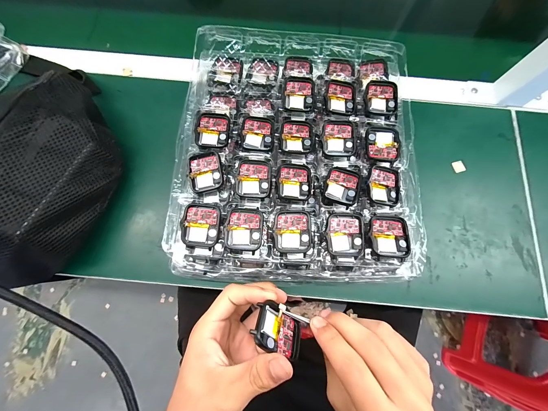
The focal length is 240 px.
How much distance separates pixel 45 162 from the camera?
9.85 inches

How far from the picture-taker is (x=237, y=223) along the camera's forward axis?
24.3 cm

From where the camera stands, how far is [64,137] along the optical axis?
260 millimetres

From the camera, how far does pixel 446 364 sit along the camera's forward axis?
93.0 centimetres

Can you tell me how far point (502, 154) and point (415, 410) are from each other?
0.358 m

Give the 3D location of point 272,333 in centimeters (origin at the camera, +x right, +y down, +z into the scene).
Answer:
(-0.1, 10.2, 18.8)

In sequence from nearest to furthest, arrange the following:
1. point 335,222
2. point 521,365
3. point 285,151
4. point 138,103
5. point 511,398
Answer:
point 335,222 → point 285,151 → point 138,103 → point 511,398 → point 521,365

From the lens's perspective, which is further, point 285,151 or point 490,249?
point 490,249

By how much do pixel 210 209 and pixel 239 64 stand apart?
0.196 metres

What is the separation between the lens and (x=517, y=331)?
979mm

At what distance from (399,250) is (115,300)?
42.21 inches

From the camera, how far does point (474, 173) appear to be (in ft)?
1.093

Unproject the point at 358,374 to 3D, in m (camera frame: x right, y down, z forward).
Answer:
(0.058, 0.116, 0.161)

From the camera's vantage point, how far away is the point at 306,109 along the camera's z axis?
0.286 meters

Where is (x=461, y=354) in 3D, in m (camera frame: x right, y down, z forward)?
(0.694, 0.549, 0.869)

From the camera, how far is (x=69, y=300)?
2.977ft

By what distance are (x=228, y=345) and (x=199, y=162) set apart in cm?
18.6

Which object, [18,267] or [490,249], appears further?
[490,249]

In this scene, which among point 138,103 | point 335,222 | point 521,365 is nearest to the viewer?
point 335,222

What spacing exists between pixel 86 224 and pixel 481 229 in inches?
19.76

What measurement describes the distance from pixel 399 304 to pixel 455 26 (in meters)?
1.361

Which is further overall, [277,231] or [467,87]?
[467,87]

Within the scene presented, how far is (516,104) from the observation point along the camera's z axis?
0.351 m
